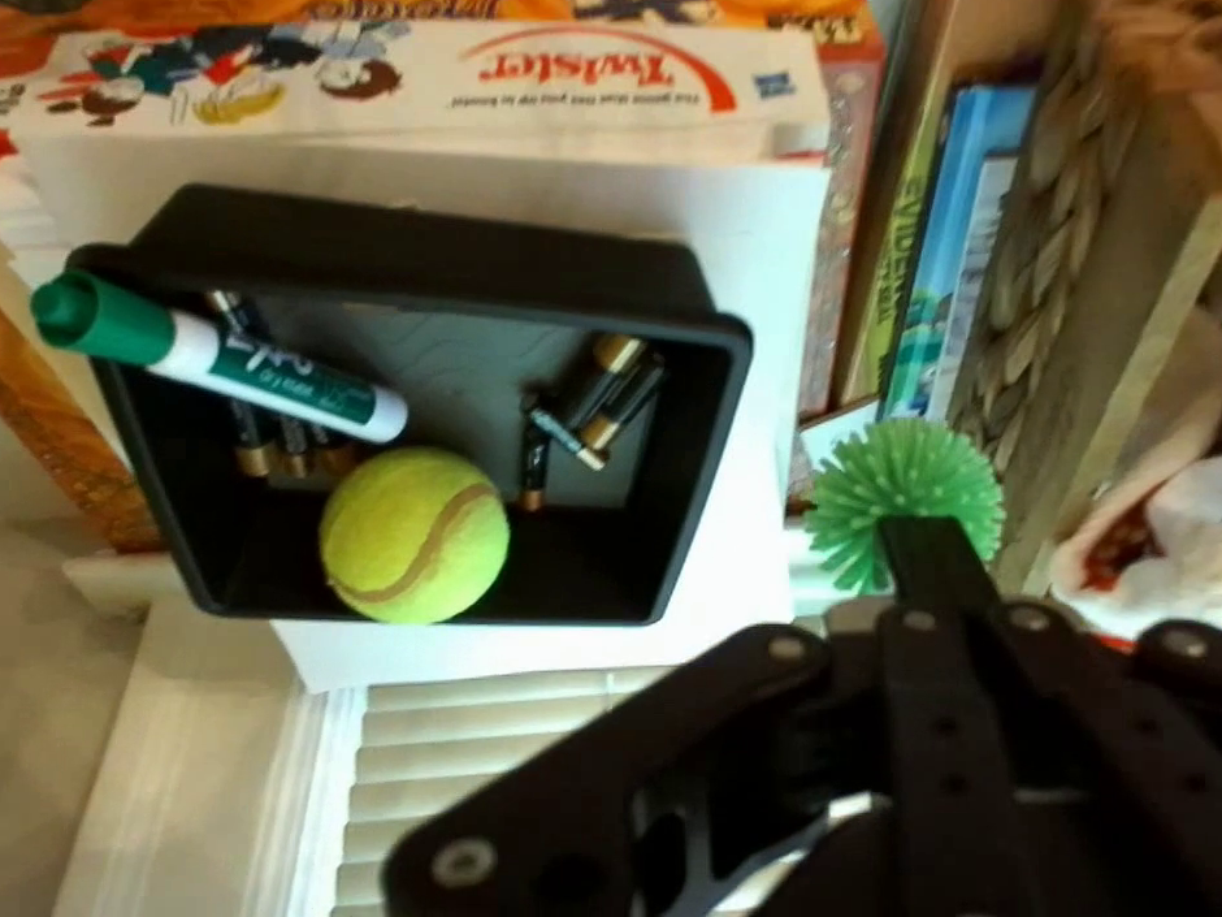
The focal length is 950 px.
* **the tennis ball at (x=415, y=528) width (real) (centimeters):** 6.1
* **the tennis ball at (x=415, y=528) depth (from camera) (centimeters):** 31.3
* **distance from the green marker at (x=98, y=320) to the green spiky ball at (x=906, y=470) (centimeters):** 18.1
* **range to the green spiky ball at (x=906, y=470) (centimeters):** 17.6
